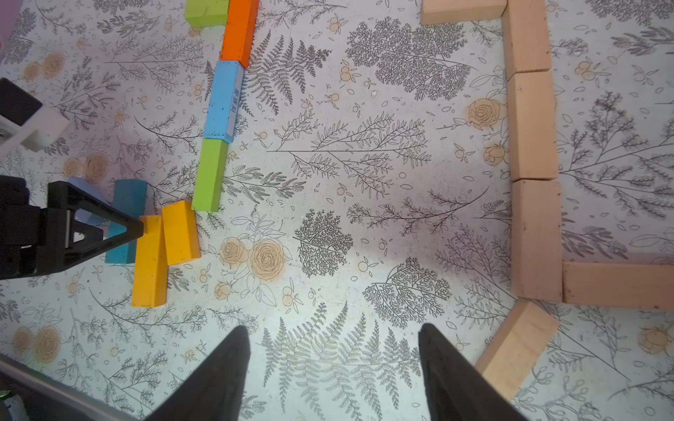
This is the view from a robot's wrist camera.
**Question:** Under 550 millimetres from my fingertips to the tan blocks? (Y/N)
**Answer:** Y

